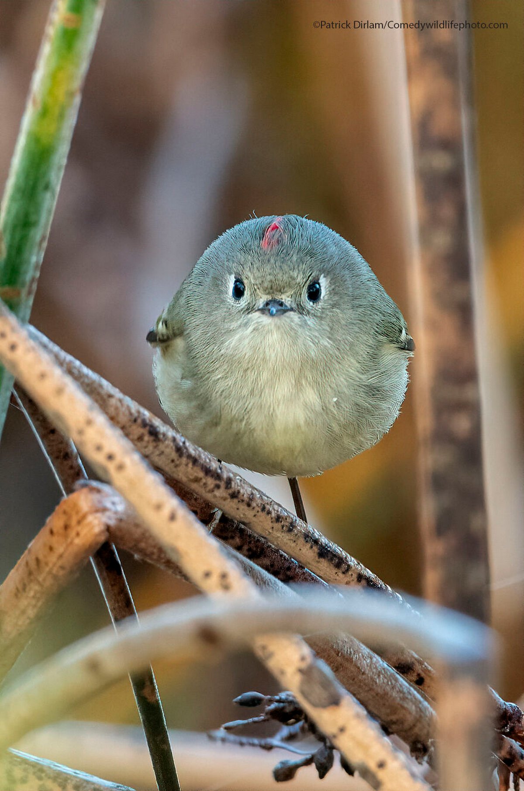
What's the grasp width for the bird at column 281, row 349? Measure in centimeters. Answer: 5.6 centimeters, roughly.
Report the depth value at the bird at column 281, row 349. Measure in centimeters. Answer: Depth: 25.3 centimeters.
